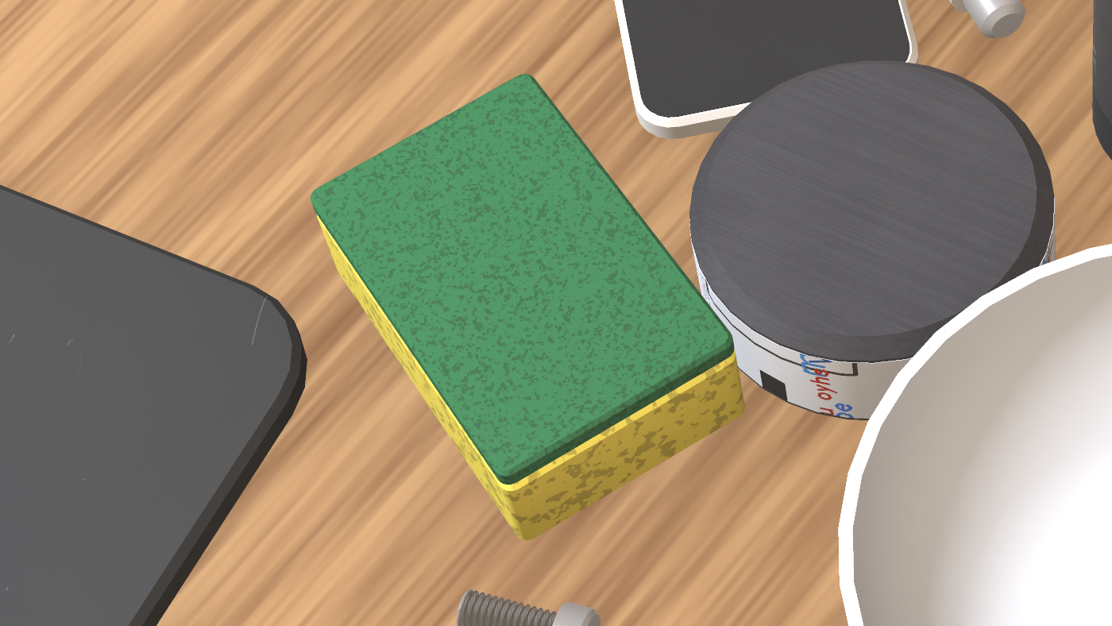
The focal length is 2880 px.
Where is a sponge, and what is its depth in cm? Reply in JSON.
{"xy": [530, 305], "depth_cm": 66.8}
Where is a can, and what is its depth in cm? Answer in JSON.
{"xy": [862, 224], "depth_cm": 66.5}
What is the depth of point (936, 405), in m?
0.63
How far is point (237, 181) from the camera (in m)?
0.74
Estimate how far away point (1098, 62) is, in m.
0.69
